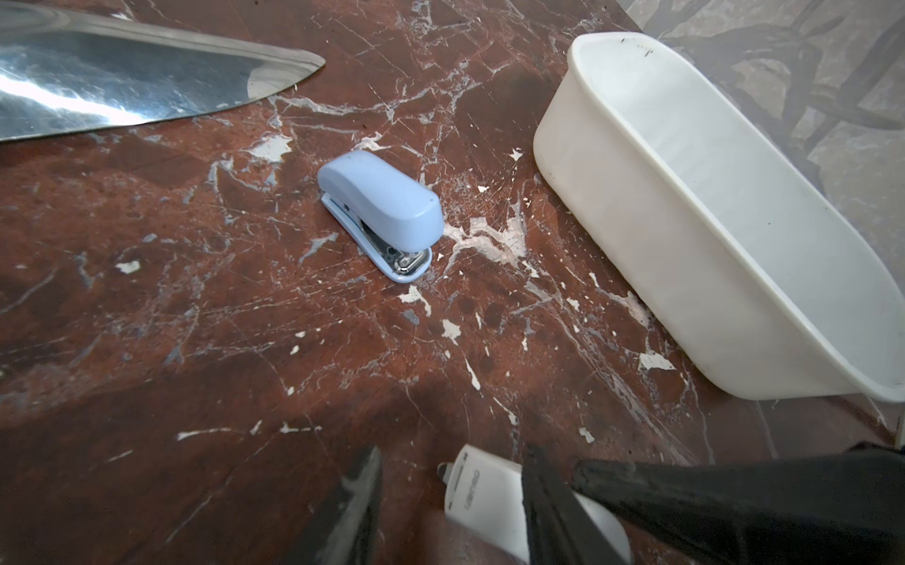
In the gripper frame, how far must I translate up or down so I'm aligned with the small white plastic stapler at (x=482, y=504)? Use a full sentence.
On the wrist cam picture, the small white plastic stapler at (x=482, y=504) is away from where the fingers aim, vertically, by 2.1 cm down.
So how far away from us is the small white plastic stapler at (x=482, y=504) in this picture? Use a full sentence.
The camera depth at the small white plastic stapler at (x=482, y=504) is 10.5 cm.
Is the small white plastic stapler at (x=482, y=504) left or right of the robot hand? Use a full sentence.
To bring the tool in line with the small white plastic stapler at (x=482, y=504), nudge it right.
